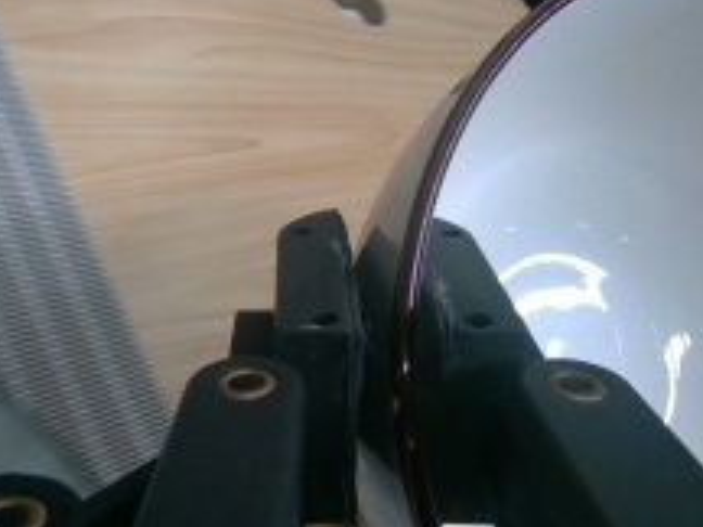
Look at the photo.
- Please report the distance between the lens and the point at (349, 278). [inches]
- 3.6 in.
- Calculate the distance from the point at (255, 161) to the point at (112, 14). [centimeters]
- 8.3 cm.
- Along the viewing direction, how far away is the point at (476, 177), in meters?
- 0.150 m.
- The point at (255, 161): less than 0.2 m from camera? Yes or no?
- No.
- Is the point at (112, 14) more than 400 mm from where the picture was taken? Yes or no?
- No.
